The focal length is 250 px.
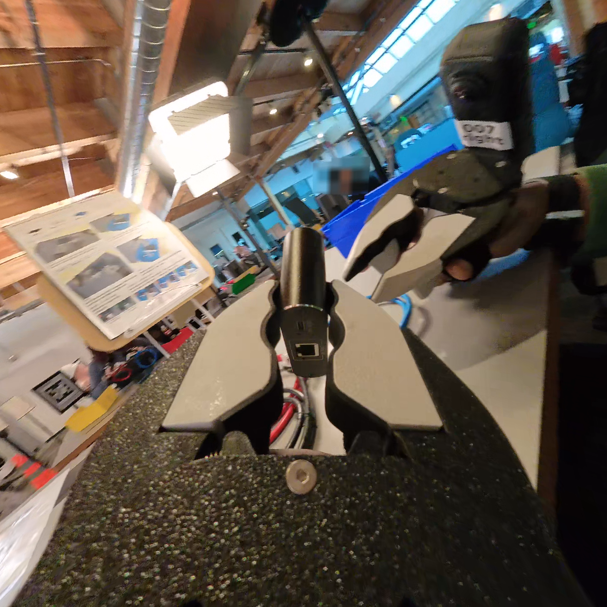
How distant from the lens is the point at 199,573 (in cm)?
3.9

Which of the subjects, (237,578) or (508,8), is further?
(508,8)

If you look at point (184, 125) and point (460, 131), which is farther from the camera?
point (184, 125)

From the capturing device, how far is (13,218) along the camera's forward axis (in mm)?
3380

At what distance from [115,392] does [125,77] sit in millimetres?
2593

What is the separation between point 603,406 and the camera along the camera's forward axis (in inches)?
8.02

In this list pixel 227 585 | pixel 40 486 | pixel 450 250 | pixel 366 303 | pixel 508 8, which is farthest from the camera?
pixel 508 8

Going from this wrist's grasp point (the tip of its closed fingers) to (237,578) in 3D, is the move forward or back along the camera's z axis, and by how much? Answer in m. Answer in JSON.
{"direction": "back", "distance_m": 0.105}

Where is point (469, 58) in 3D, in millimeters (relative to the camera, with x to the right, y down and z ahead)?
(96, -141, 147)

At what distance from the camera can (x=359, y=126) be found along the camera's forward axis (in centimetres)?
150.2

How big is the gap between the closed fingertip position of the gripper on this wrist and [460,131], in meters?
0.187

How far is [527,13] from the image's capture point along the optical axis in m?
4.100

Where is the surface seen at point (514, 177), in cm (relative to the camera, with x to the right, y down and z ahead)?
(15.2, -9.1, 18.4)

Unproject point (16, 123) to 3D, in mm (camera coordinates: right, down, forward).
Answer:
(-2899, -1820, 2570)

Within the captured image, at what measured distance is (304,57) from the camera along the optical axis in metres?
4.877

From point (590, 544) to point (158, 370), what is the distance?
0.265 metres

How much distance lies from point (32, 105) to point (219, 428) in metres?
4.319

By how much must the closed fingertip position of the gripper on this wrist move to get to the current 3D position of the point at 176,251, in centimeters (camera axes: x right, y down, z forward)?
(-35.2, -13.5, 56.5)

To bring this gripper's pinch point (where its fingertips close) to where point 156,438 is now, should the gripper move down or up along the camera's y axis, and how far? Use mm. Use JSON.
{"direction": "down", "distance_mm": 42}

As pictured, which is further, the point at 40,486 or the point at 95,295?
the point at 40,486

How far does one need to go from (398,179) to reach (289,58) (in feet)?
18.831

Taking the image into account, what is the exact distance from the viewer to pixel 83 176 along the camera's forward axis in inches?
148.41

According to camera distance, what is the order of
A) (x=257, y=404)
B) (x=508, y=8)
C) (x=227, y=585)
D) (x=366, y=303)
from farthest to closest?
1. (x=508, y=8)
2. (x=366, y=303)
3. (x=257, y=404)
4. (x=227, y=585)

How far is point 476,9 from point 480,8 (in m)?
0.058

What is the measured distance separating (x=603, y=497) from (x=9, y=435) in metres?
6.740

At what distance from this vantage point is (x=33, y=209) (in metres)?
3.441

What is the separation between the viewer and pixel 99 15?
2062 millimetres
